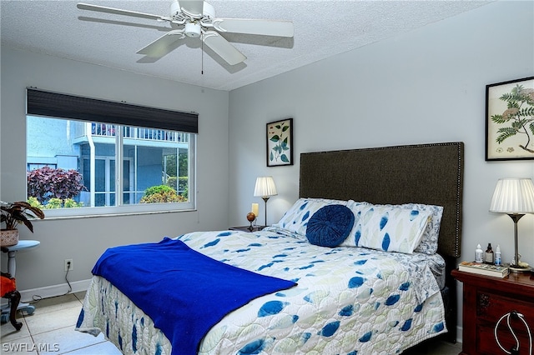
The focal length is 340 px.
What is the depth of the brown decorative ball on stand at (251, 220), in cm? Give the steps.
Endpoints: (252, 212), (249, 231)
True span ~ 22.8 cm
Span in the image = sqrt((252 - 249)**2 + (231 - 212)**2) = 19 px
Distance from the camera = focal length * true span / span in the image = 340 * 22.8 / 19 = 408.0 cm
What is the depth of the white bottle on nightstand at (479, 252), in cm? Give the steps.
Endpoints: (479, 243), (478, 262)
True span ~ 13.3 cm
Span in the image = sqrt((479 - 478)**2 + (262 - 243)**2) = 19 px
Distance from the camera = focal length * true span / span in the image = 340 * 13.3 / 19 = 238.0 cm
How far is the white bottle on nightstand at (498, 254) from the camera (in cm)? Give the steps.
Endpoints: (498, 244), (498, 265)
True span ~ 14.0 cm
Span in the image = 265 - 244 = 21 px
Distance from the camera = focal length * true span / span in the image = 340 * 14.0 / 21 = 226.7 cm
